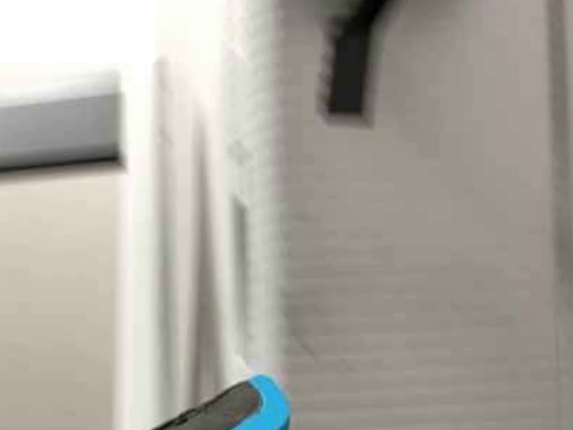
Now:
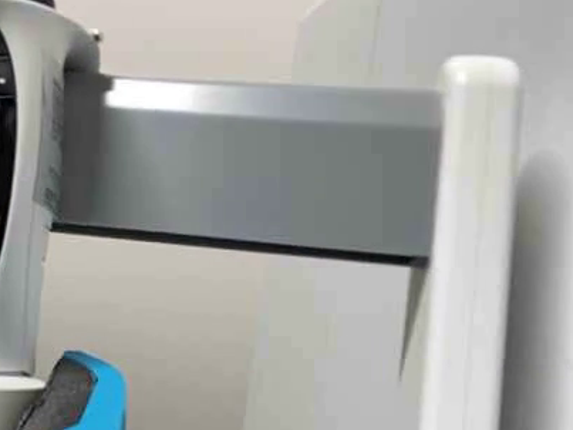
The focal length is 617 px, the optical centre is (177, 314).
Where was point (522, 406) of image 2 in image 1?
[206, 231]
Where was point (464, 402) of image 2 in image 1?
[136, 210]
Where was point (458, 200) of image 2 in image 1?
[125, 109]
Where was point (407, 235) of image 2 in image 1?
[106, 135]
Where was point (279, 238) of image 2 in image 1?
[38, 151]
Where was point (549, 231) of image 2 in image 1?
[201, 128]
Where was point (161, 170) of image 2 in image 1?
out of view
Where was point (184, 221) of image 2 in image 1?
out of view
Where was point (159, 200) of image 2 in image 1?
out of view
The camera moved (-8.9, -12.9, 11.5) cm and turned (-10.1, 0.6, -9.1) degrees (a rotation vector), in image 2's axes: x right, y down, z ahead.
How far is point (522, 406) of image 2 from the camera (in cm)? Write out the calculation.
In image 1: (206, 231)
Lens distortion: too large to triangulate
Depth by eye: about 20.5 cm
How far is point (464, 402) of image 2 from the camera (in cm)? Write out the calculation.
In image 1: (136, 210)
Lens distortion: small
Without the rotation = (136, 210) rotated by (10.1, -0.6, 9.1) degrees = (154, 88)
Parallax in y = 88 - 402 = -314 px
Pixels from centre = 88 - 314 = -226 px
Depth = (focal length * move down - pixels from centre * move ahead) / parallax = (617 * (-12.9) - (-226) * 11.5) / (-314) = (-7959.3 - (-2599)) / (-314) = -5360.3 / (-314) = 17.1 cm
